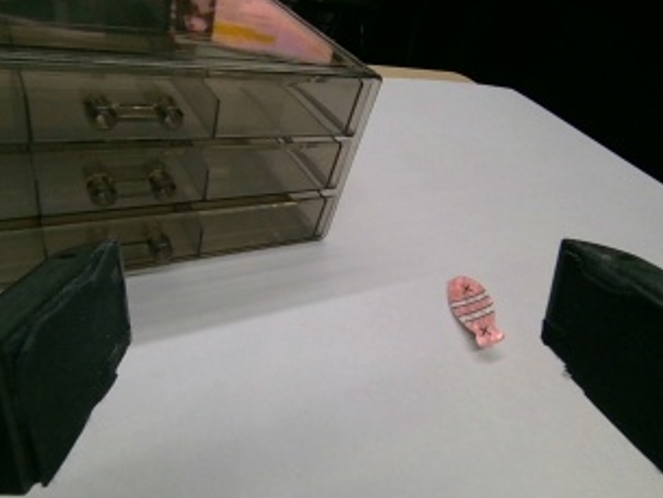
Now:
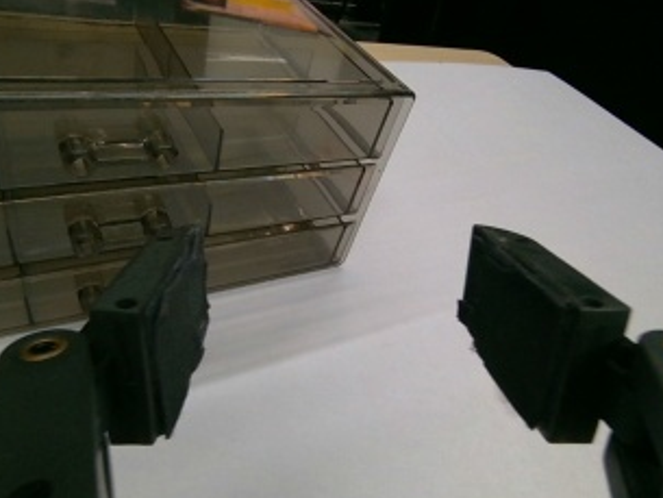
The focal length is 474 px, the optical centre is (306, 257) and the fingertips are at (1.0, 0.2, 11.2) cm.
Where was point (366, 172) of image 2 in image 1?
[342, 149]
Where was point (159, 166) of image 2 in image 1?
[167, 126]
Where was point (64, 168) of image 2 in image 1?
[87, 122]
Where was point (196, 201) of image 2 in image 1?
[195, 166]
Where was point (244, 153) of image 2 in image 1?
[237, 123]
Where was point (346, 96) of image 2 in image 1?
[320, 75]
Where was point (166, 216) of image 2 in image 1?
[170, 177]
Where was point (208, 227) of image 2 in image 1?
[205, 191]
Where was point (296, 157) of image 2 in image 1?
[282, 130]
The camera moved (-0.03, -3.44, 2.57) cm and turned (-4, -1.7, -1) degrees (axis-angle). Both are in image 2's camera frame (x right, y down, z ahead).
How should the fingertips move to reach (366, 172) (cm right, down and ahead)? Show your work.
Same point in image 1: (342, 149)
Lens distortion: small
Corrected for the turn = (342, 149) rotated by (4, 1.7, 1) degrees = (359, 114)
Shift in y = 114 − 172 = -58 px
Pixels from centre = 114 − 257 = -143 px
Depth = (focal length × move down − pixels from centre × move ahead) / shift = (474 × (-3.44) − (-143) × 2.57) / (-58) = (-1630.56 − (-367.51)) / (-58) = -1263.05 / (-58) = 21.8 cm
Right of the camera = (x − centre x) × depth / focal length = (366 − 306) × 21.8 / 474 = 2.8 cm
Down from the camera = (y − centre y) × depth / focal length = (172 − 257) × 21.8 / 474 = -3.9 cm
From the fingertips = (right, down, depth) − fingertips = (2.8, -3.9, 21.8) − (1.0, 0.2, 11.2) = (1.8, -4.1, 10.6) cm
Is that point where the fingertips would close? no
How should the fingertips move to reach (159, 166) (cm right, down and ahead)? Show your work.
Same point in image 1: (167, 126)
Lens distortion: small
Corrected for the turn = (167, 126) rotated by (4, 1.7, 1) degrees = (182, 89)
Shift in y = 89 − 166 = -77 px
Pixels from centre = 89 − 257 = -168 px
Depth = (focal length × move down − pixels from centre × move ahead) / shift = (474 × (-3.44) − (-168) × 2.57) / (-77) = (-1630.56 − (-431.76)) / (-77) = -1198.8 / (-77) = 15.6 cm
Right of the camera = (x − centre x) × depth / focal length = (159 − 306) × 15.6 / 474 = -4.8 cm
Down from the camera = (y − centre y) × depth / focal length = (166 − 257) × 15.6 / 474 = -3.0 cm
From the fingertips = (right, down, depth) − fingertips = (-4.8, -3.0, 15.6) − (1.0, 0.2, 11.2) = (-5.8, -3.2, 4.4) cm
Is that point where the fingertips would close? no
